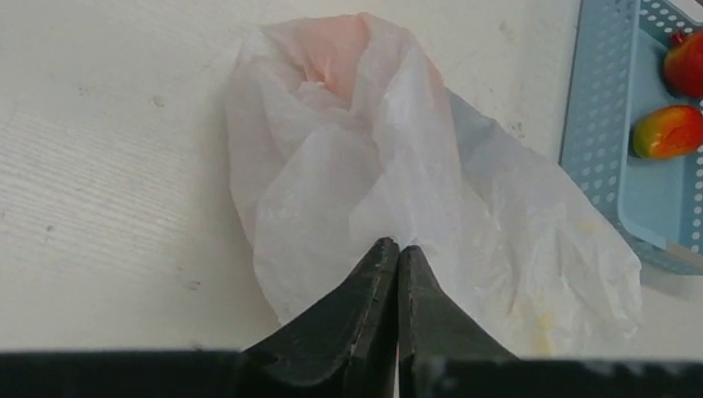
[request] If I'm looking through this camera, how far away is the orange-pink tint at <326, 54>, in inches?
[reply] about 13.7 inches
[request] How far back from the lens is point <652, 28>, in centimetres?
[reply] about 59.4 centimetres
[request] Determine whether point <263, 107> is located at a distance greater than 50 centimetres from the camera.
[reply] no
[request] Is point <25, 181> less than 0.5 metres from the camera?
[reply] yes
